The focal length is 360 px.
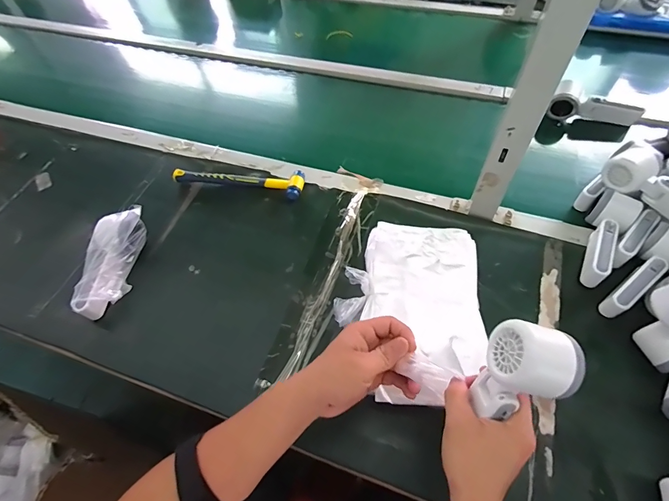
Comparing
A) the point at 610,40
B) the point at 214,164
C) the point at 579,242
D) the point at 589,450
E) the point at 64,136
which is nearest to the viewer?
the point at 589,450

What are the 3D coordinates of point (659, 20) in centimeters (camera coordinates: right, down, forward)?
(75.0, -53.1, 84.2)

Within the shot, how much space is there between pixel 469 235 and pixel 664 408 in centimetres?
30.1

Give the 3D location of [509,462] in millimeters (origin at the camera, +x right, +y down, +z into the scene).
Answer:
(151, 183, 315)

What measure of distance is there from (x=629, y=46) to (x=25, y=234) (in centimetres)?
140.1

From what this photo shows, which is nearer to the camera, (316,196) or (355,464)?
(355,464)

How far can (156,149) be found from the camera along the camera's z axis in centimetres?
75.5

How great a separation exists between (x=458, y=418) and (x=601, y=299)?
329 mm

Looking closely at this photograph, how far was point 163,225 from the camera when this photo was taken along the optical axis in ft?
2.124

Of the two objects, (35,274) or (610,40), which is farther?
(610,40)

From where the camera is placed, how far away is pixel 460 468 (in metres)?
0.323

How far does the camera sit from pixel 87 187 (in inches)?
27.35

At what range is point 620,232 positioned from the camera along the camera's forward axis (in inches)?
21.30

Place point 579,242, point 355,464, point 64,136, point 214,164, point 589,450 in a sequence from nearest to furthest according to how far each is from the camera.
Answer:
point 589,450, point 355,464, point 579,242, point 214,164, point 64,136

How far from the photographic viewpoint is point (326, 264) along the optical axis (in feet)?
1.902

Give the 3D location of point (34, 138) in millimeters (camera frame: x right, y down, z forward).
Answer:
(-661, -247, 803)

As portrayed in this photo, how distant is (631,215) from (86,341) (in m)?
0.837

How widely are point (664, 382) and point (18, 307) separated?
0.899 meters

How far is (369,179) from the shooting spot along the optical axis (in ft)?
2.200

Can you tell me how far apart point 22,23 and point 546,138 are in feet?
5.400

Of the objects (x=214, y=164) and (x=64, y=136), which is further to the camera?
(x=64, y=136)

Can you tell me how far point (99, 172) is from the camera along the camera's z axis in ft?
2.343

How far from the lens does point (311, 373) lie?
0.361m
